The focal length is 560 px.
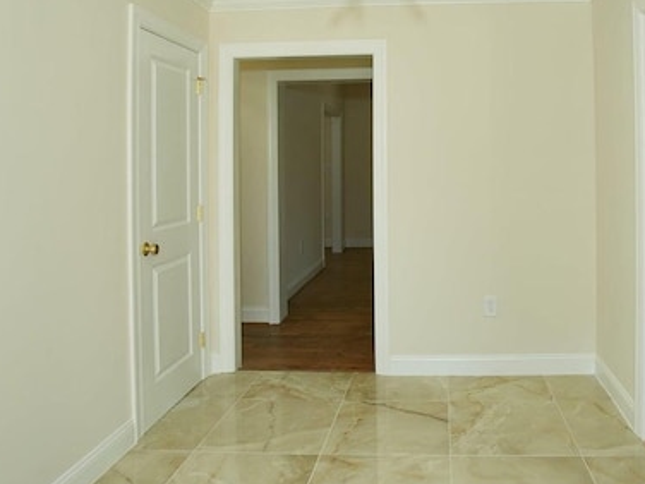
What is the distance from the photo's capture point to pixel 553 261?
3313 mm

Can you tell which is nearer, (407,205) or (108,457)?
(108,457)

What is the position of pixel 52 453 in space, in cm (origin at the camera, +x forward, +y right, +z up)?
(225, -99, -79)

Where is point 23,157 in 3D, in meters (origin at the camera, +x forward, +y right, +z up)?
(2.05, -1.02, 0.30)

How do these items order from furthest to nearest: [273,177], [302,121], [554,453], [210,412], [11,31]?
[302,121]
[273,177]
[210,412]
[554,453]
[11,31]

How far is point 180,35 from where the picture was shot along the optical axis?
10.3ft

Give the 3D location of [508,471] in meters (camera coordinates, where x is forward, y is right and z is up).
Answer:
(2.32, 0.79, -0.97)

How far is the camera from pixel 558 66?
3208 millimetres

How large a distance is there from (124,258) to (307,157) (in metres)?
4.14

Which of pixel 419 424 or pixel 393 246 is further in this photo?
pixel 393 246

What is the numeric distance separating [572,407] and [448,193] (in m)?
1.40

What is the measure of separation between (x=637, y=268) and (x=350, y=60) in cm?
242

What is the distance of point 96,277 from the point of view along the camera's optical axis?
2492mm

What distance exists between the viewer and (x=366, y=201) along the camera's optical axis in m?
9.63

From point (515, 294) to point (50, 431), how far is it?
8.21 feet

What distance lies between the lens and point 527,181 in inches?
130

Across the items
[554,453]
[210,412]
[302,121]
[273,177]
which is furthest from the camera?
[302,121]

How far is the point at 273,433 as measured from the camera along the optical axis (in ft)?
9.31

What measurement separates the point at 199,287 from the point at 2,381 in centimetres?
158

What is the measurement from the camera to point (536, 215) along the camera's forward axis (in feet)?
10.8

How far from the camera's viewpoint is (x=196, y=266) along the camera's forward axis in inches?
137

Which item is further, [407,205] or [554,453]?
[407,205]

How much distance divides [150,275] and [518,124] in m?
2.26
